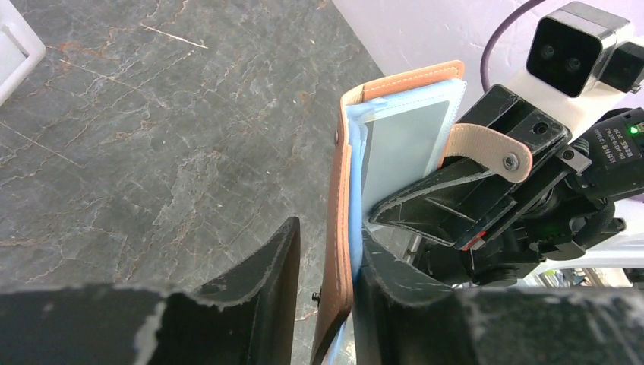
Input: Tell me if the brown cover at (343,190) is beyond 20 centimeters from the camera. Write 'absent' for anything that's not in the picture.
Output: No.
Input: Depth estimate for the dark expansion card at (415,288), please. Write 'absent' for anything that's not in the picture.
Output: absent
